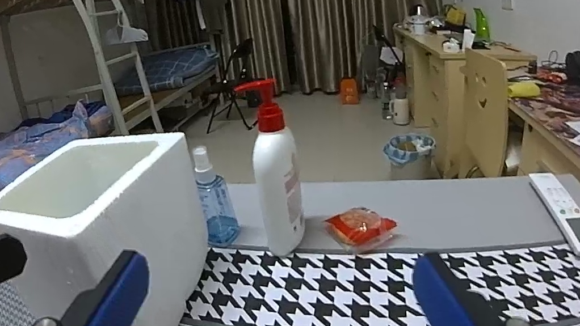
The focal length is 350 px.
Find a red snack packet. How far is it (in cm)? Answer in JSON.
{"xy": [360, 225], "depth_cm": 38.8}
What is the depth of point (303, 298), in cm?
33.2
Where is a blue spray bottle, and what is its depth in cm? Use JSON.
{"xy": [214, 197], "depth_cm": 40.6}
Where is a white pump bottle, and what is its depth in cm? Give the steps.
Pixel: (278, 180)
Edges: (255, 180), (299, 174)
Apparent size = √((299 − 255)² + (180 − 174)²) = 44 px
Physical size ≈ 4.9 cm
Depth = focal length × physical size ÷ apparent size = 350 × 4.9 ÷ 44 = 39.0 cm
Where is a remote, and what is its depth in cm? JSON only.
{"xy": [566, 211], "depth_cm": 33.5}
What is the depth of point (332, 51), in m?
3.592
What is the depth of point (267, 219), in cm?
37.7
